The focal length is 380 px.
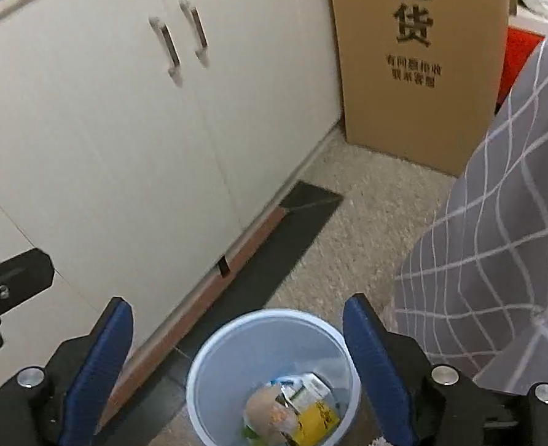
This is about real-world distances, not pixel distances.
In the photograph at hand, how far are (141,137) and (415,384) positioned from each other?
23.29 inches

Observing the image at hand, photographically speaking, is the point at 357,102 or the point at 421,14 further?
the point at 357,102

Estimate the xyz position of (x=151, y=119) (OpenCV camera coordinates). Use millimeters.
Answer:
(-200, -170, 585)

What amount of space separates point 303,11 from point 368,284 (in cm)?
66.9

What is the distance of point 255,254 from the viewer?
38.90 inches

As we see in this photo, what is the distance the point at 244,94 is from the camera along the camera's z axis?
2.481 ft

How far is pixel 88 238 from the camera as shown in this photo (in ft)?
1.85

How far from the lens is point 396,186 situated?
104.9cm

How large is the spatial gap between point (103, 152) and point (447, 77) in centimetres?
81.1

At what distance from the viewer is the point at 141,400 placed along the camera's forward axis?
0.77 metres

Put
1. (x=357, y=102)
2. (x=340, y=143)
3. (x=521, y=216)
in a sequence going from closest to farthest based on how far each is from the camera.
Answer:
(x=521, y=216)
(x=357, y=102)
(x=340, y=143)

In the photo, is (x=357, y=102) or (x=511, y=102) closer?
(x=511, y=102)

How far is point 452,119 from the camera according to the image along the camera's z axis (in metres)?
0.92

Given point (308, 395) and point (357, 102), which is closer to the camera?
point (308, 395)

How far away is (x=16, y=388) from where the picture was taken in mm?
63

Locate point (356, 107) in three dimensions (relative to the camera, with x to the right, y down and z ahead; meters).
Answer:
(0.251, -0.341, 1.085)

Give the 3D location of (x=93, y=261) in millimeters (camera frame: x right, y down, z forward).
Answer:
(-305, 69, 590)

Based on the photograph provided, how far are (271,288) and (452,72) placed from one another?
2.305 ft

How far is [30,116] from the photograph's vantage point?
16.08 inches

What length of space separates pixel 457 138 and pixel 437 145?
69 millimetres

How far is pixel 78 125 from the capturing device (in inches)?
18.81

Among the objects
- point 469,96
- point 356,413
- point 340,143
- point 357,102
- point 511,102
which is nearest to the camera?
point 511,102

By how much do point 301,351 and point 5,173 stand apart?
54.3 centimetres
